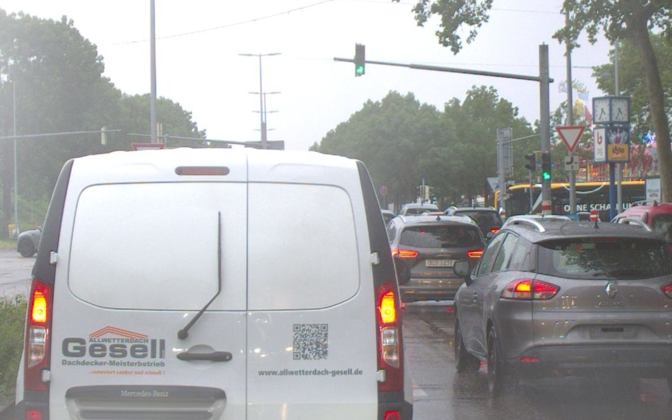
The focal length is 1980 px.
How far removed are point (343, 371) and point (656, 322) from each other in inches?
293

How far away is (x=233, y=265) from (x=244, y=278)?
77 millimetres

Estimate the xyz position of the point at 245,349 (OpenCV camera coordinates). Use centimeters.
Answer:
(-38, 58, 827)

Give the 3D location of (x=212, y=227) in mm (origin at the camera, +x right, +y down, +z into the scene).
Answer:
(-521, 72, 8337)

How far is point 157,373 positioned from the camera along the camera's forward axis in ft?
27.2

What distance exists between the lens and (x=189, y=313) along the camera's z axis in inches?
326

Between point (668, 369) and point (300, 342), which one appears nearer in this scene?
point (300, 342)

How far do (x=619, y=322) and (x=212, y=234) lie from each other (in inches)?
297

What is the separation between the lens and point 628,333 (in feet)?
50.4

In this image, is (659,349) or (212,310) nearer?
(212,310)

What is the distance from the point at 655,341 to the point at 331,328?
746 cm

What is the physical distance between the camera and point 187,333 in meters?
8.24

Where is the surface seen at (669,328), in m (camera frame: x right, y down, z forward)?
(2.56, 0.91, 15.30)

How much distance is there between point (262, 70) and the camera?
8285 mm

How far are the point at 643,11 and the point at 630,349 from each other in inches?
1191

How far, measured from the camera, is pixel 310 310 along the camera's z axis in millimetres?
8310

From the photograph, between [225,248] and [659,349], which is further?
[659,349]

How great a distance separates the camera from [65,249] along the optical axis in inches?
332

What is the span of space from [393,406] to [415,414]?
0.10m

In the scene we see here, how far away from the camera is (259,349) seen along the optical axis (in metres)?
8.28

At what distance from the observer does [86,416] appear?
8.31 m
